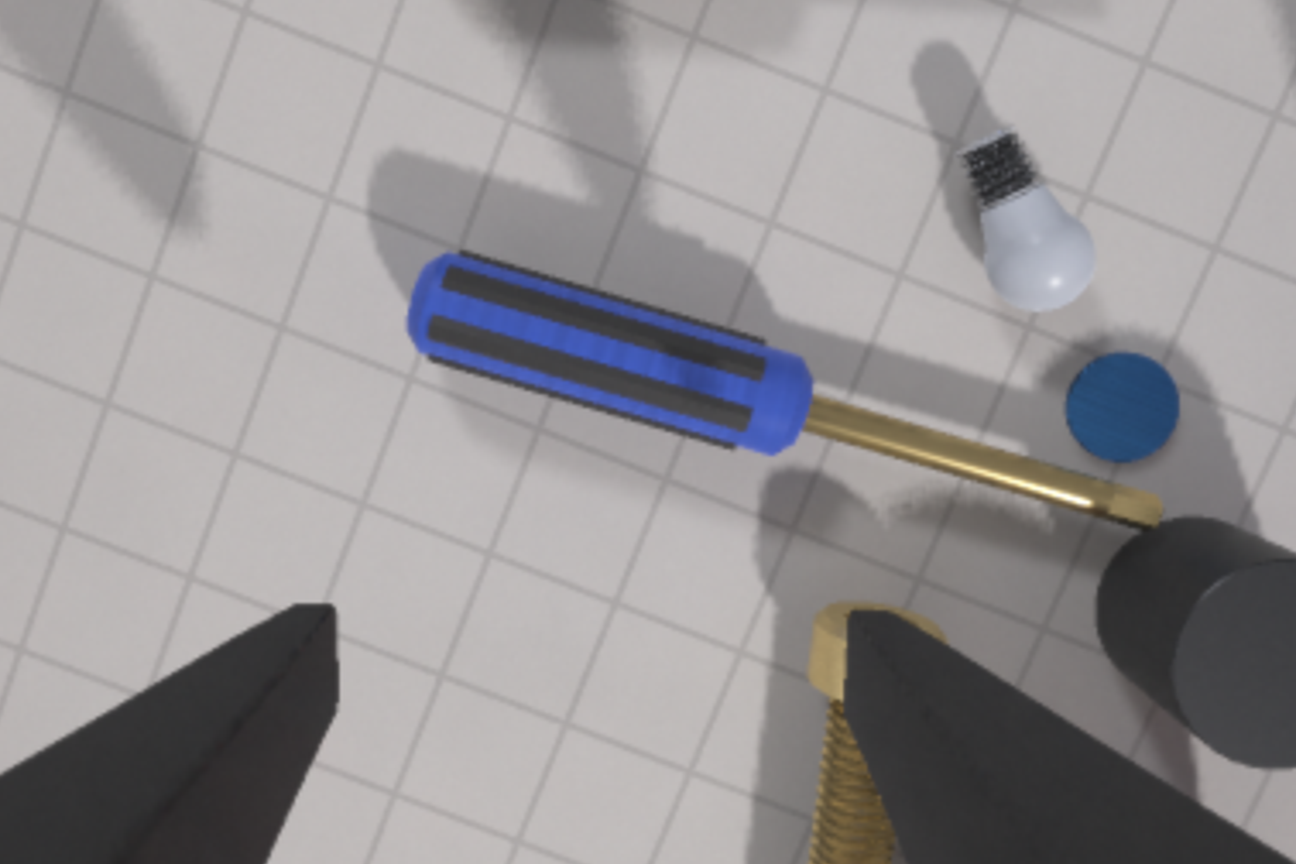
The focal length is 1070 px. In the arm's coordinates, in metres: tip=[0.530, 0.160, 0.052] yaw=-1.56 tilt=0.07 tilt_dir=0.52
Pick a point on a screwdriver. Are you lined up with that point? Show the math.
Screwdriver: at (697, 378)
Where the gripper would land: (604, 553)
Error right in the image ~ 0.016 m
Error up in the image ~ 0.038 m
Image right, in the arm's axes = (cos(yaw), sin(yaw)) = (cos(-1.56), sin(-1.56)) = (0.011, -1.000)
Image up, in the arm's axes = (-sin(yaw), cos(yaw)) = (1.000, 0.011)
Move = error right * image right + error up * image up = 0.016 * (0.011, -1.000) + 0.038 * (1.000, 0.011) = (0.038, -0.016) m
New position = tip + move = (0.530, 0.160) + (0.038, -0.016) = (0.568, 0.144) m
Length of the move = sqrt(0.038**2 + (-0.016)**2) = 0.041 m
Lined up (within 0.02 m)? 0.041 >= 0.02, so no
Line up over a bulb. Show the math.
Bulb: at (1026, 228)
Where the gripper would land: (604, 553)
Error right in the image ~ 0.075 m
Error up in the image ~ 0.065 m
Image right, in the arm's axes = (cos(yaw), sin(yaw)) = (cos(-1.56), sin(-1.56)) = (0.011, -1.000)
Image up, in the arm's axes = (-sin(yaw), cos(yaw)) = (1.000, 0.011)
Move = error right * image right + error up * image up = 0.075 * (0.011, -1.000) + 0.065 * (1.000, 0.011) = (0.066, -0.074) m
New position = tip + move = (0.530, 0.160) + (0.066, -0.074) = (0.596, 0.086) m
Length of the move = sqrt(0.066**2 + (-0.074)**2) = 0.099 m
Lined up to begin with (within 0.02 m)? 0.099 >= 0.02, so no
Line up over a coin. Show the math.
Coin: at (1122, 406)
Where the gripper would land: (604, 553)
Error right in the image ~ 0.100 m
Error up in the image ~ 0.032 m
Image right, in the arm's axes = (cos(yaw), sin(yaw)) = (cos(-1.56), sin(-1.56)) = (0.011, -1.000)
Image up, in the arm's axes = (-sin(yaw), cos(yaw)) = (1.000, 0.011)
Move = error right * image right + error up * image up = 0.100 * (0.011, -1.000) + 0.032 * (1.000, 0.011) = (0.033, -0.100) m
New position = tip + move = (0.530, 0.160) + (0.033, -0.100) = (0.563, 0.060) m
Length of the move = sqrt(0.033**2 + (-0.100)**2) = 0.105 m
Lined up to begin with (within 0.02 m)? 0.105 >= 0.02, so no
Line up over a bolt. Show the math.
Bolt: at (845, 848)
Where the gripper would land: (604, 553)
Error right in the image ~ 0.046 m
Error up in the image ~ -0.051 m
Image right, in the arm's axes = (cos(yaw), sin(yaw)) = (cos(-1.56), sin(-1.56)) = (0.011, -1.000)
Image up, in the arm's axes = (-sin(yaw), cos(yaw)) = (1.000, 0.011)
Move = error right * image right + error up * image up = 0.046 * (0.011, -1.000) + (-0.051) * (1.000, 0.011) = (-0.050, -0.047) m
New position = tip + move = (0.530, 0.160) + (-0.050, -0.047) = (0.480, 0.113) m
Length of the move = sqrt((-0.050)**2 + (-0.047)**2) = 0.069 m
Lined up to begin with (within 0.02 m)? 0.069 >= 0.02, so no
